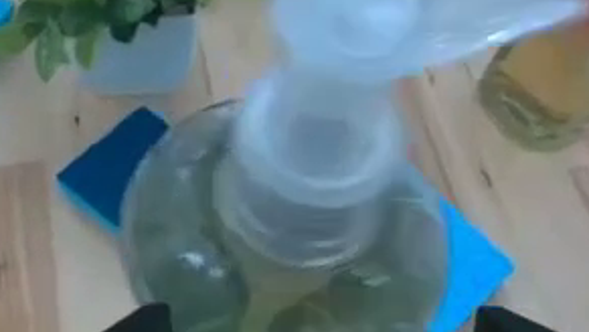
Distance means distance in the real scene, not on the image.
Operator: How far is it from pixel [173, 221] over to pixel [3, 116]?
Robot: 0.281 m
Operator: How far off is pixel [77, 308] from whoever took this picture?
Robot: 0.323 m
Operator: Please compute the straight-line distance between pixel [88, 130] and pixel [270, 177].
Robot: 0.289 m
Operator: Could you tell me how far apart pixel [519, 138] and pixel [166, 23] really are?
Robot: 0.230 m
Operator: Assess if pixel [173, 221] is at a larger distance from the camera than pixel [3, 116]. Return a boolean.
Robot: False
